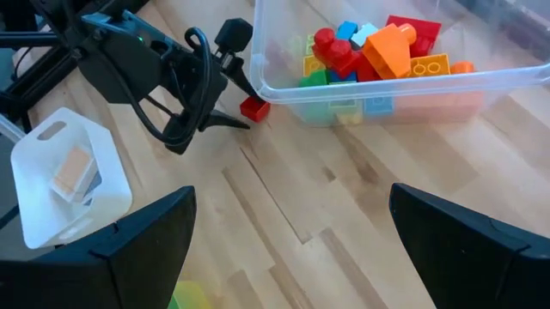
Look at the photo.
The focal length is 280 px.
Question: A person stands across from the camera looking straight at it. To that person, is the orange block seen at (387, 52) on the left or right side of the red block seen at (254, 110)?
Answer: left

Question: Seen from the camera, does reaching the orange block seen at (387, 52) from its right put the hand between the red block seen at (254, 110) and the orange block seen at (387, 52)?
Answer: no

